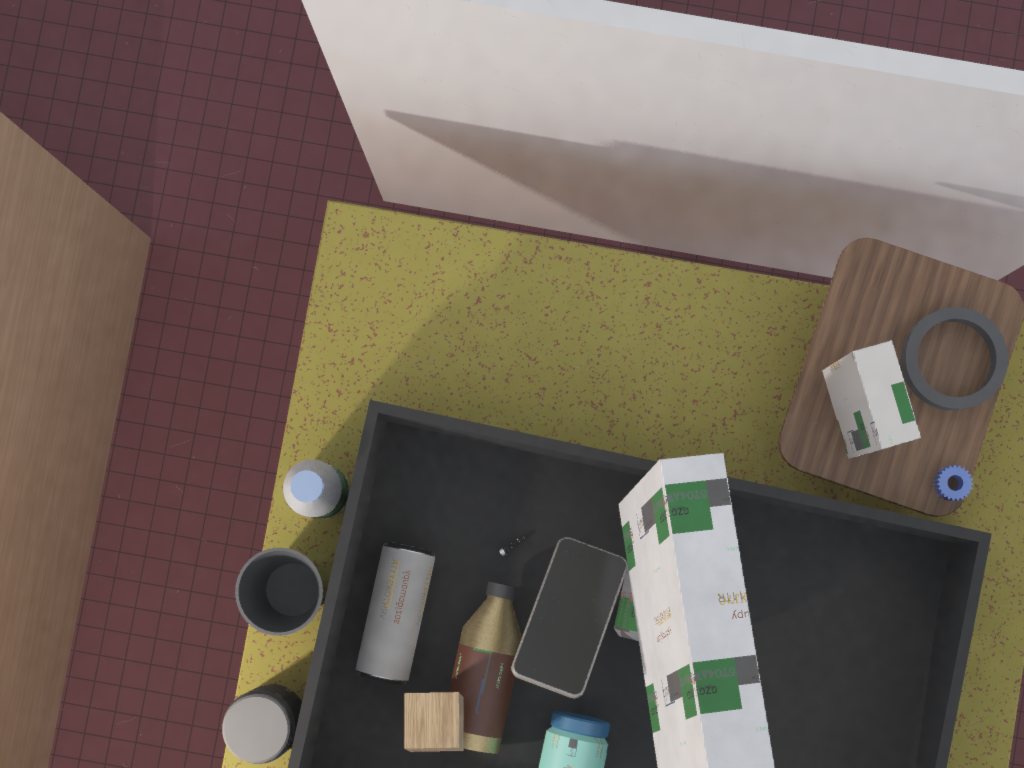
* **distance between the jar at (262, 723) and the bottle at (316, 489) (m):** 0.2
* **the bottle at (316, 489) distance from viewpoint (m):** 1.8
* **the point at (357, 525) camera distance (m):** 1.8
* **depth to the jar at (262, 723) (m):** 1.8
